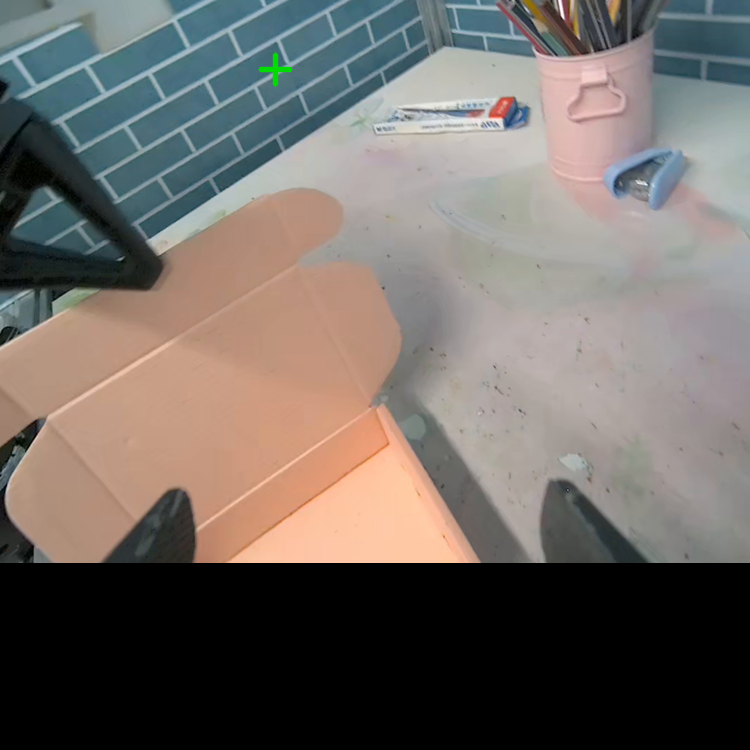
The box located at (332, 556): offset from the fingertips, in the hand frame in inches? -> The TCP reaches the box located at (332, 556) after a tool-frame translation of 0.6 inches to the left, 7.7 inches down and 4.3 inches forward.
